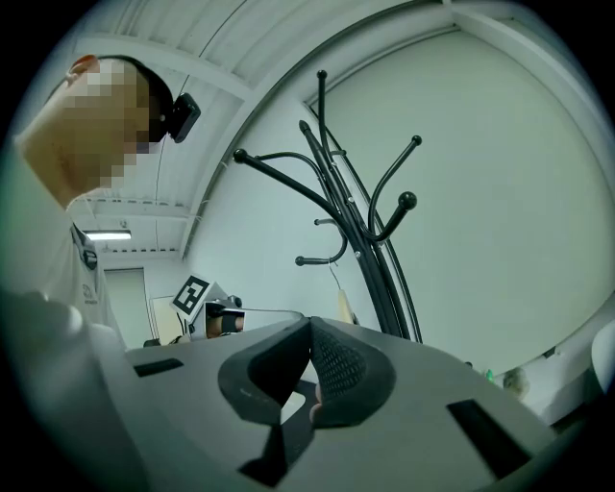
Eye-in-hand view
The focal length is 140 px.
Prompt: Between point (427,178) and the rack seen at (360,241), which is nearer the lens?
Response: the rack seen at (360,241)

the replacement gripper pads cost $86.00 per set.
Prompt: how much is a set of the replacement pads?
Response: a set costs $86.00.

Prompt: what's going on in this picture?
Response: a fisheye view from a gripper shows its dark jaws up front, a person with a head-mounted device on the left, and a black coat stand against a pale wall.

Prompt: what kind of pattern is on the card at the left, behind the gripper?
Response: black and white square marker

Prompt: Depth to point (262,229), please. [inches]
Response: 34.9 in

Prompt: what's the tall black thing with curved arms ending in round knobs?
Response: it's a coat stand.

